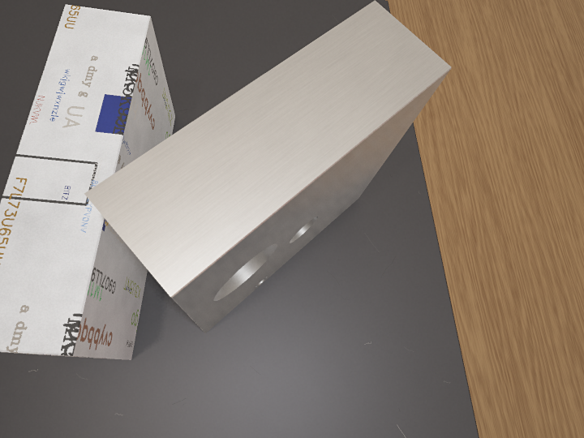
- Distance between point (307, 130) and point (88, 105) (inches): 5.9 inches
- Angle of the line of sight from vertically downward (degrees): 21 degrees
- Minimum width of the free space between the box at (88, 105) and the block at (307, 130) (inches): 0.5 inches
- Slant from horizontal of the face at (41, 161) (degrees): 0 degrees
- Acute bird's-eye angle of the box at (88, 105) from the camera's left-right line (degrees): 87 degrees
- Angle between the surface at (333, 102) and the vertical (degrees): 90 degrees
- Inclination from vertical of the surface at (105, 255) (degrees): 0 degrees
